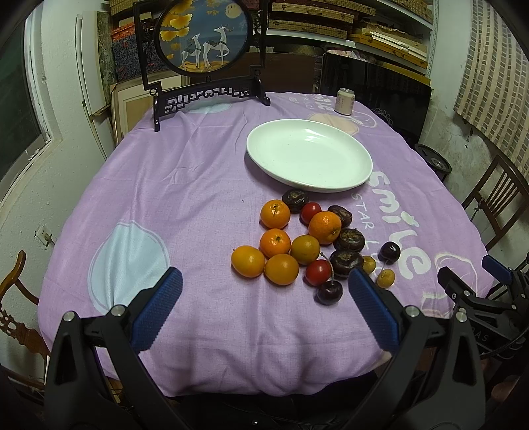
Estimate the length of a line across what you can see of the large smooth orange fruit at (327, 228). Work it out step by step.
True size ≈ 4.1 cm
Edge pixels: (313, 216), (337, 237)
Apparent size = sqrt((337 - 313)^2 + (237 - 216)^2) = 32 px
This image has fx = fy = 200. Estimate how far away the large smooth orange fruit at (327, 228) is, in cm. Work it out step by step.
Depth = focal length * true size / apparent size = 200 * 4.1 / 32 = 25.6 cm
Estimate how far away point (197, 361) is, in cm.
15.5
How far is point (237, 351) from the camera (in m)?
0.166
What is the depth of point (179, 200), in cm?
30.9
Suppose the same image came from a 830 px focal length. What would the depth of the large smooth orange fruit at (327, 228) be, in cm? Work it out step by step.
Depth = focal length * true size / apparent size = 830 * 4.1 / 32 = 106.3 cm
